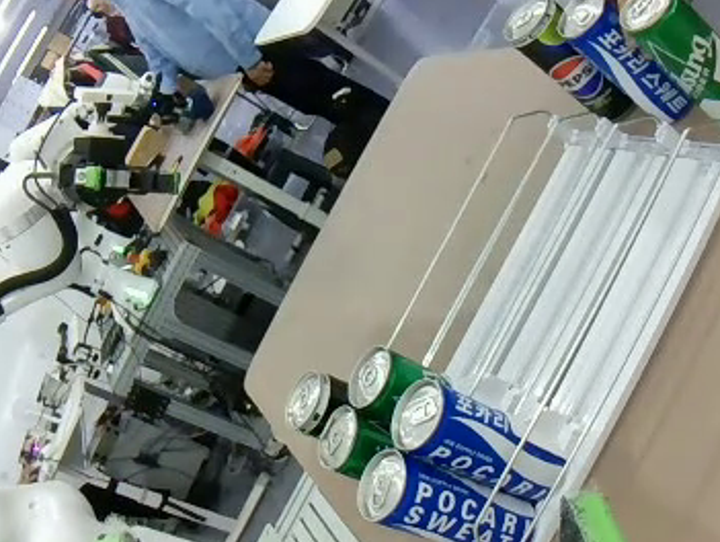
- How far apart, point to point, are point (126, 304) and point (556, 339), in inches? Format: JSON
- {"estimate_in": 87.8}
- Camera distance of point (680, 83), in inches? Format: JSON
- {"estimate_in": 20.9}
- Depth estimate for point (126, 304), please. (Unit: inches) Format: JSON
- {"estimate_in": 102.3}
- How far off is point (665, 218) from whoever took this picture, in inches? Format: JSON
- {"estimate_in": 22.3}
- I need the actual distance from point (665, 218) to point (35, 423), not the on-screen one. (Unit: inches) Format: JSON
- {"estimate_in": 108.1}
